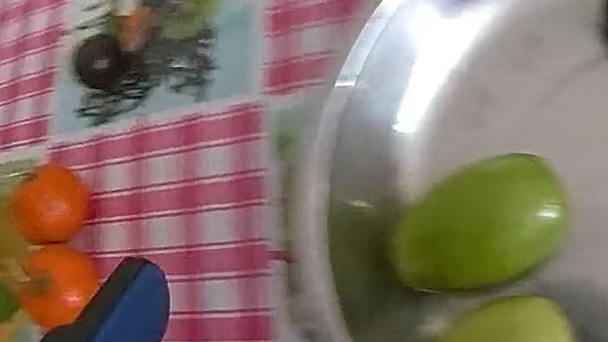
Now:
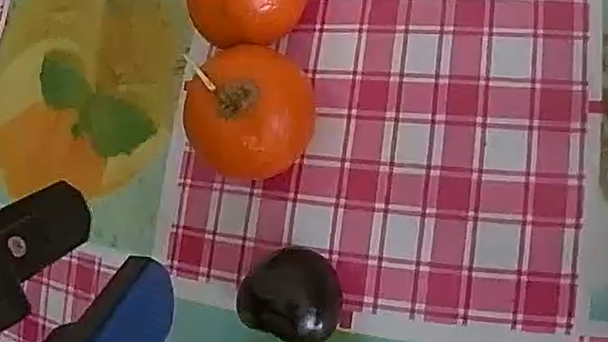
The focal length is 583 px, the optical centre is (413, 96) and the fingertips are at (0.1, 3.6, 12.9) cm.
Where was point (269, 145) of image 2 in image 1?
[63, 313]
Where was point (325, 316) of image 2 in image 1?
out of view
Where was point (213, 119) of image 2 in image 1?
[32, 299]
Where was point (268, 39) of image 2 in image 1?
[62, 238]
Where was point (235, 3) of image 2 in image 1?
[37, 216]
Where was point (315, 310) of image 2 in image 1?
out of view
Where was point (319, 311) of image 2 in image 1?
out of view
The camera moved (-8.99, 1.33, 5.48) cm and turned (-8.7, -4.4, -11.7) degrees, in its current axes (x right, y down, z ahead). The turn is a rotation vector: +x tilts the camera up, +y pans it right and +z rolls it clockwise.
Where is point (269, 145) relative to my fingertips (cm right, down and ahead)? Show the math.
In image 1: (63, 313)
Lens distortion: too large to triangulate
Depth ≈ 14.3 cm
Right of the camera = (x - centre x) × depth / focal length = (269 - 413) × 14.3 / 583 = -3.5 cm
Down from the camera = (y - centre y) × depth / focal length = (145 - 96) × 14.3 / 583 = 1.2 cm
From the fingertips = (right, down, depth) - fingertips = (-3.5, 1.2, 14.3) - (0.1, 3.6, 12.9) = (-3.6, -2.4, 1.4) cm
Between the fingers? no
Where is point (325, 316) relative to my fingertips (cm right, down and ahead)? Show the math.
In image 1: out of view, so can't triangulate
Depth ≈ 13.5 cm
Right of the camera ≈ -2.2 cm
Down from the camera ≈ 5.4 cm
From the fingertips = (right, down, depth) - fingertips = (-2.2, 5.4, 13.5) - (0.1, 3.6, 12.9) = (-2.3, 1.8, 0.6) cm
Between the fingers? no
